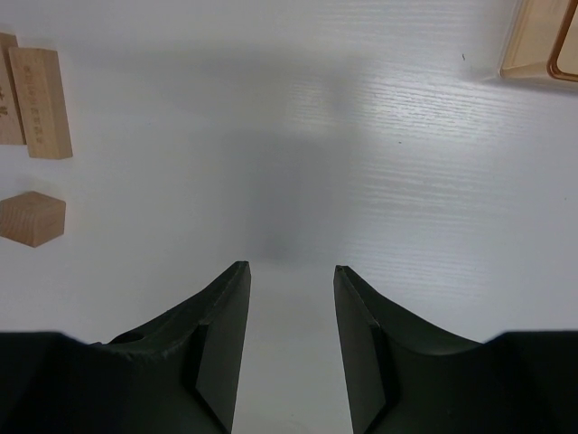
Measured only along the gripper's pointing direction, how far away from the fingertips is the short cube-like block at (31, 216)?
0.092m.
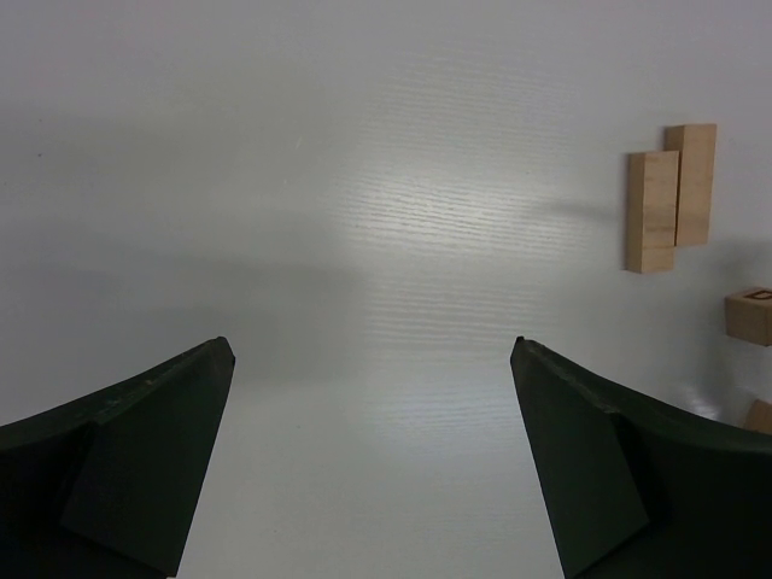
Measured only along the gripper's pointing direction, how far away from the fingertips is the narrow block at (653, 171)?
0.156m.
